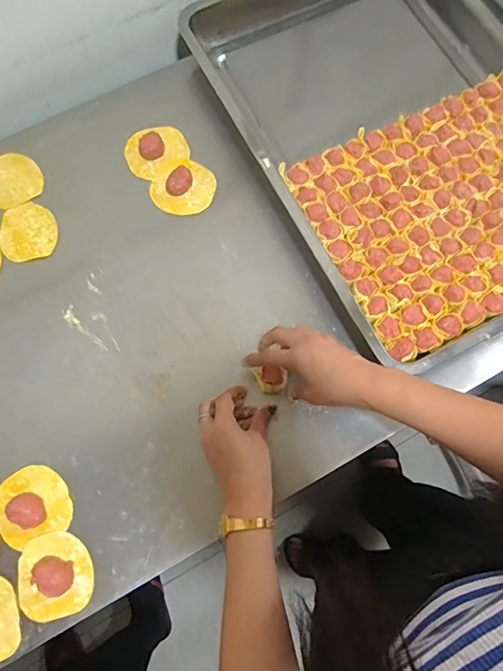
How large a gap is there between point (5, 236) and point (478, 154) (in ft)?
2.014

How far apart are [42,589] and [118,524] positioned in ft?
0.299

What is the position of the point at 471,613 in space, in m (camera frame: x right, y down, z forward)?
(0.107, 0.135, 0.213)

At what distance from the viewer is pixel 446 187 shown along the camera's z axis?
1.910 feet

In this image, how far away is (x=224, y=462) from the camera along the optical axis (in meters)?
0.455

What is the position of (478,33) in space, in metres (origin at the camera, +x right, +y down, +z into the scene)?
(0.319, -0.422, 0.667)

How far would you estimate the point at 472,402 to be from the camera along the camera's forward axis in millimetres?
378

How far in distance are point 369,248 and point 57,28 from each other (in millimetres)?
493

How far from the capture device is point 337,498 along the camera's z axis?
47.27 inches

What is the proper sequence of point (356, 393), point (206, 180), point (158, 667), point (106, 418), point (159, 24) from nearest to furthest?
point (356, 393) → point (106, 418) → point (206, 180) → point (159, 24) → point (158, 667)

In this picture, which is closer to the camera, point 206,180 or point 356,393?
point 356,393

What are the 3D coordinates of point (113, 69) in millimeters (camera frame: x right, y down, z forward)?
(-198, -383, 696)

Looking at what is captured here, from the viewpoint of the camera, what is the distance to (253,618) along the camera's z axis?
0.360 m

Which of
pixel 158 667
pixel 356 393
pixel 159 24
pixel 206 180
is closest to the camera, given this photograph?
pixel 356 393

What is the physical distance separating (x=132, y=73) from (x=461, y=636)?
782mm

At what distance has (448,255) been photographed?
0.551 metres

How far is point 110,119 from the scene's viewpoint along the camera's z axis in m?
0.656

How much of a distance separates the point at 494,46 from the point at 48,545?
84.7cm

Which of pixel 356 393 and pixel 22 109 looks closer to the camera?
pixel 356 393

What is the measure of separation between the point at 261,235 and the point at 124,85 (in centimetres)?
30.7

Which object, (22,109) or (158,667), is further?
(158,667)

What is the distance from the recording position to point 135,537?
1.607 ft

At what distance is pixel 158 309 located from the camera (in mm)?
570
